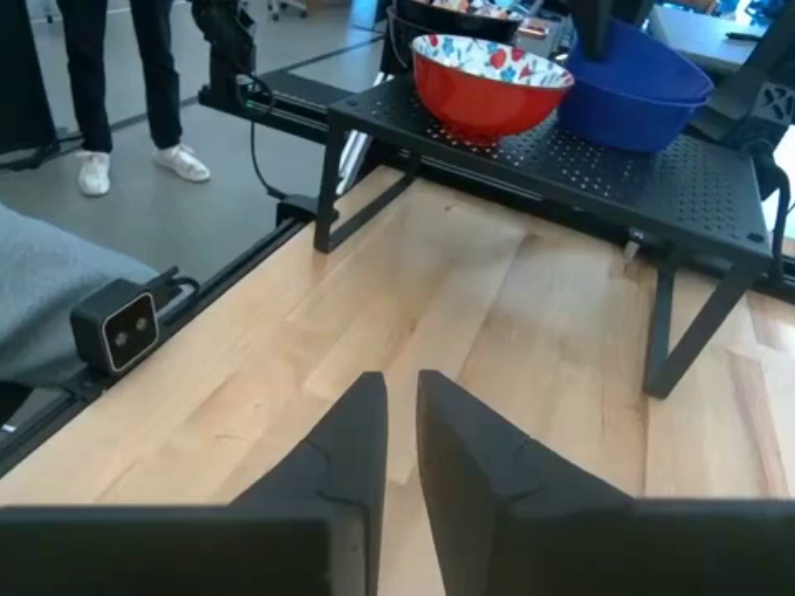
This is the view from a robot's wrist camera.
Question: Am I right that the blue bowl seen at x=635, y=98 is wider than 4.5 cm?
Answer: Yep.

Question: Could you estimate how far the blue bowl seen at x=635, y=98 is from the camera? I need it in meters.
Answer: 0.401

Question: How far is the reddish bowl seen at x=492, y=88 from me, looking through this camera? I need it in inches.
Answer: 13.8

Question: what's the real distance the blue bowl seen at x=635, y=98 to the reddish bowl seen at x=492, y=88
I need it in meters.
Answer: 0.131

